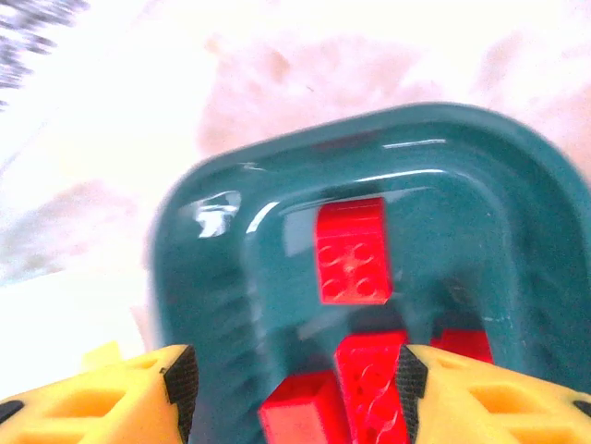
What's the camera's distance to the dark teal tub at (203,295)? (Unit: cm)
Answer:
The depth is 18.6 cm.
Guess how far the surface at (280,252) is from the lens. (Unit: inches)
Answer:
I'd estimate 8.0 in.
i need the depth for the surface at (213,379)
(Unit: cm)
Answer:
Estimated at 18.7 cm.
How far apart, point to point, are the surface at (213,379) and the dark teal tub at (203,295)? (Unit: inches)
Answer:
Roughly 1.7 in in a straight line.
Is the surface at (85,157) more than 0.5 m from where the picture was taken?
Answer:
No
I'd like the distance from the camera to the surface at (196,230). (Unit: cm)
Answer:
The surface at (196,230) sits about 16.9 cm away.
